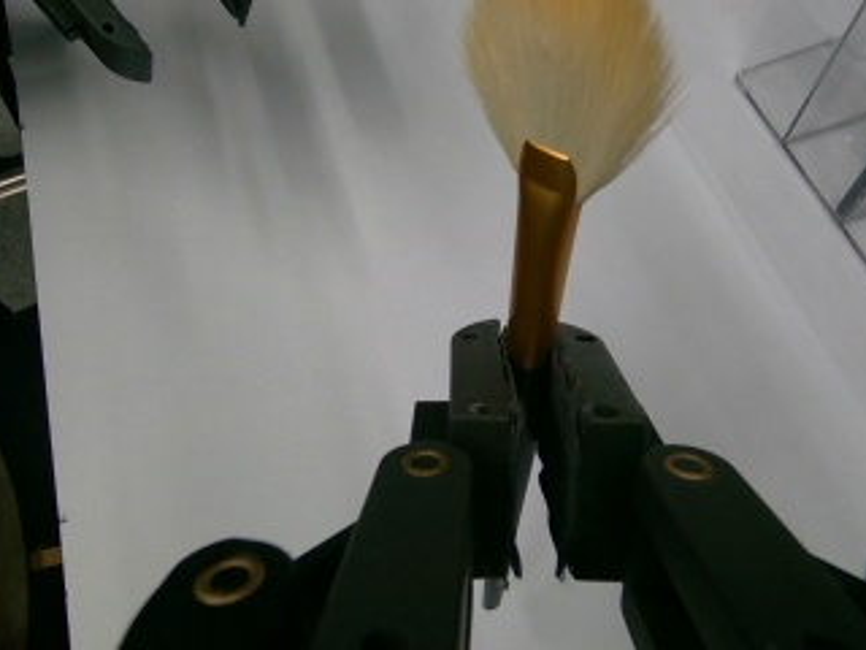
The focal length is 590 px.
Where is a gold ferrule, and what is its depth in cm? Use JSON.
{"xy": [548, 209], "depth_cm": 8.2}
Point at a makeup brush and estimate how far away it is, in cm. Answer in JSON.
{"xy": [569, 58], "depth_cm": 7.8}
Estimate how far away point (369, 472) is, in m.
0.210
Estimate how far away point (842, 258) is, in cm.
22.1
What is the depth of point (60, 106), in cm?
29.9
